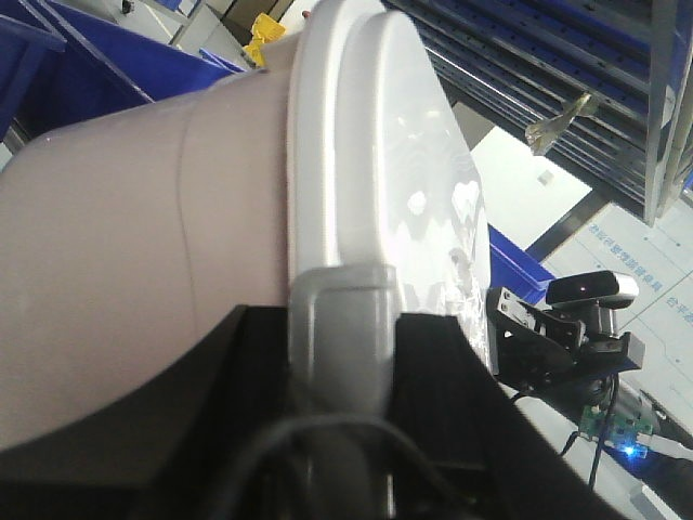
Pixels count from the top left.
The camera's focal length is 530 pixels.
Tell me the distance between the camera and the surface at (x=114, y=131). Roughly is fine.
Around 0.18 m.

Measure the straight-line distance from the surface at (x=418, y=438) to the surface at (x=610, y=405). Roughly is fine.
It comes to 0.41 m.

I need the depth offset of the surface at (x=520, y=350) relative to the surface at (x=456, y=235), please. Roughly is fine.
Around 0.20 m deeper.

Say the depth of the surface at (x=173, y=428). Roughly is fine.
Approximately 0.07 m.

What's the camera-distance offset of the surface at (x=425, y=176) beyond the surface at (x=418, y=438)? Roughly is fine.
by 0.09 m

